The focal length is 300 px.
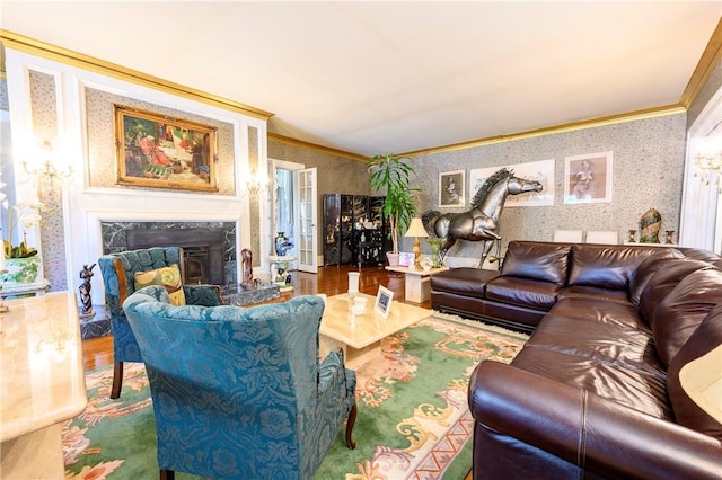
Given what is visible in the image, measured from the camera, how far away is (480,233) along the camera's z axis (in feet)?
17.3

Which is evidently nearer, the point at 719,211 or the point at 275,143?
the point at 719,211

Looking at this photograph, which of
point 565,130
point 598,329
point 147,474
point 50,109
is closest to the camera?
point 147,474

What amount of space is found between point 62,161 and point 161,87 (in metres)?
1.33

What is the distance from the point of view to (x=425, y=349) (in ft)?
8.41

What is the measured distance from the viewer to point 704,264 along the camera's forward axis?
1.86m

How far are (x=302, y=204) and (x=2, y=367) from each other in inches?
229

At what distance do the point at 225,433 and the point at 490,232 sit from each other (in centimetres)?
507

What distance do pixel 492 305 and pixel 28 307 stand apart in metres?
3.37

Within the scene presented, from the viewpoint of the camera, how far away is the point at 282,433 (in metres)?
0.96

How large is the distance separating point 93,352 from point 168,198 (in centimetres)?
191

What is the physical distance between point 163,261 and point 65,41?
2377 millimetres

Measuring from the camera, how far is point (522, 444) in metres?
0.94

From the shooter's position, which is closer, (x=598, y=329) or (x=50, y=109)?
(x=598, y=329)

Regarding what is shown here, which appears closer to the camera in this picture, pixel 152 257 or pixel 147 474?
pixel 147 474

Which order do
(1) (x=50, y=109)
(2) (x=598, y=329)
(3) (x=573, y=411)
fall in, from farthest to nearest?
(1) (x=50, y=109)
(2) (x=598, y=329)
(3) (x=573, y=411)

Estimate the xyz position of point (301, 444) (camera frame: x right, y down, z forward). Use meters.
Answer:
(-0.19, 0.67, 0.98)

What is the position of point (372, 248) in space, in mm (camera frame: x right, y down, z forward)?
(281, 201, 7125)

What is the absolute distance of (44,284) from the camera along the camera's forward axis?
2369 millimetres

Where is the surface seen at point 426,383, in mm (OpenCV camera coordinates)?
(454, 989, 2066)

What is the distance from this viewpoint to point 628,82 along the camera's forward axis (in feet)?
11.3

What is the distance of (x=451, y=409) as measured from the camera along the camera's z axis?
179cm

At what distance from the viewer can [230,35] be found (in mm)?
2623
